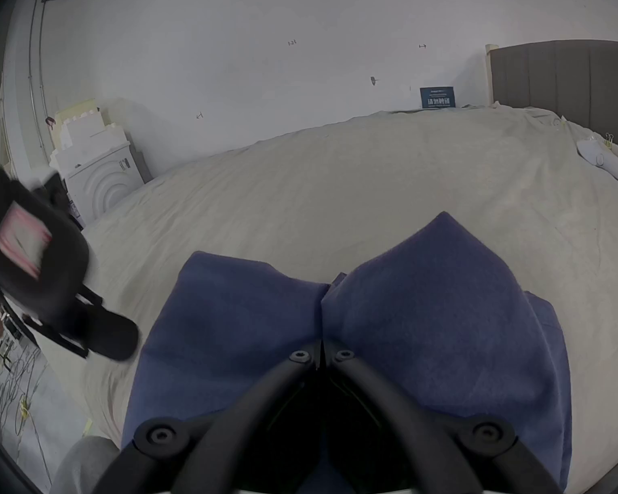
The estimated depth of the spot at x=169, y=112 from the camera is 112.4 centimetres.
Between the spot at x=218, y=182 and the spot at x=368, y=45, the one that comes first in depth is the spot at x=218, y=182.
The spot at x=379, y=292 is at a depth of 12.1 centimetres.
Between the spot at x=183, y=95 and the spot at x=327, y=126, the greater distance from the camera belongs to the spot at x=183, y=95.
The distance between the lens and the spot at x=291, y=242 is 23.1 centimetres.
